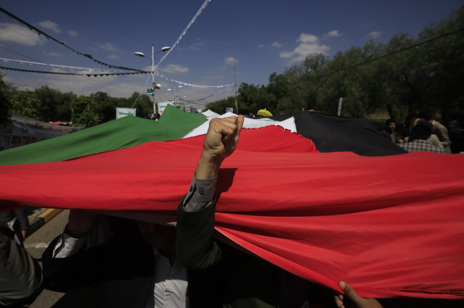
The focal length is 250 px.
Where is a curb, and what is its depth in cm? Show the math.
Pixel: (43, 219)
Endpoints: (27, 232), (62, 208)
Size in the image = √((62 − 27)² + (232 − 208)²) = 42 px
Real size ≈ 68.4 cm
Distance from the camera = focal length × real size ÷ size in the image = 250 × 68.4 ÷ 42 = 407.1 cm
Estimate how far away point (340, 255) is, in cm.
143.5
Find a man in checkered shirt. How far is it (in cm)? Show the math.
Pixel: (421, 139)
Endpoints: (410, 133), (446, 151)
Size in the image = √((446 − 410)² + (151 − 133)²) = 40 px
Real size ≈ 49.4 cm
Distance from the camera = focal length × real size ÷ size in the image = 250 × 49.4 ÷ 40 = 308.8 cm
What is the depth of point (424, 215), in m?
1.446
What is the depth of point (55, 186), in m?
1.444
